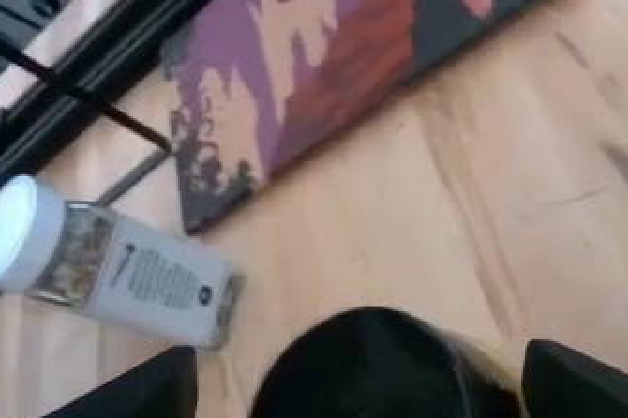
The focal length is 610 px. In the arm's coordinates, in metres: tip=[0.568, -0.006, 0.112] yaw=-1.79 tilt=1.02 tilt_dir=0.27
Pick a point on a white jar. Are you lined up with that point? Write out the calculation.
White jar: pixel (60, 250)
Where the gripper would land, going straight down: (370, 370)
Gap right in the image ≈ -0.134 m
Gap up in the image ≈ 0.075 m
Image right, in the arm's axes = (cos(yaw), sin(yaw)) = (cos(-1.79), sin(-1.79)) = (-0.217, -0.976)
Image up, in the arm's axes = (-sin(yaw), cos(yaw)) = (0.976, -0.217)
Move = gap right × image right + gap up × image up = -0.134 × (-0.217, -0.976) + 0.075 × (0.976, -0.217) = (0.102, 0.115) m
Target = tip + move = (0.568, -0.006) + (0.102, 0.115) = (0.670, 0.109) m
Length of the move = √(0.102² + 0.115²) = 0.154 m
Lined up (within 0.02 m)? 0.154 ≥ 0.02, so no
